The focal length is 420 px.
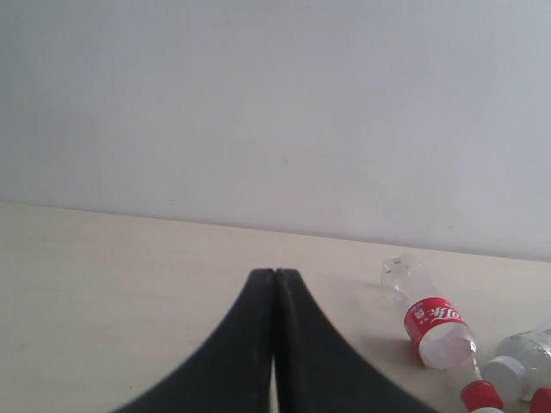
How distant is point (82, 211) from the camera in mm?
663

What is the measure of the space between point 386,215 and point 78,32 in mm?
552

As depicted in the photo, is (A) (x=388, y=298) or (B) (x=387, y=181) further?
(B) (x=387, y=181)

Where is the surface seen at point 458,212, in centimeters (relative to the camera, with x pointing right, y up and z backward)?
(32.8, -4.5, -75.7)

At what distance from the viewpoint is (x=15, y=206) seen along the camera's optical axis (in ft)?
2.101

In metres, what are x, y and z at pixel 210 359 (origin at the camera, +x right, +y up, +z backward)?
(-0.011, -0.029, -0.073)

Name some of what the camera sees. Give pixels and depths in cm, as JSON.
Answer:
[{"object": "red-label bottle", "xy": [435, 323], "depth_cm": 44.7}]

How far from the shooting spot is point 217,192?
68.4cm

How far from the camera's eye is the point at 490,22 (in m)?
0.641

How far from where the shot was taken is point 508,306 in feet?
2.050

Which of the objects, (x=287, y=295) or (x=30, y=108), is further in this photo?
(x=30, y=108)

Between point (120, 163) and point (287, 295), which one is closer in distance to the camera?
point (287, 295)

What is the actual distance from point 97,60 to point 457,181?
0.601 meters

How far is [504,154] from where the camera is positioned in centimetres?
72.5

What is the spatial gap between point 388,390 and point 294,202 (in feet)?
2.104

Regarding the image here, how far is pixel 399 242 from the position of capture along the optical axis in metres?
0.762

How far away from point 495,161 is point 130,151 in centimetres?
60.1

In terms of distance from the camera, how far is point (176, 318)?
0.467 m
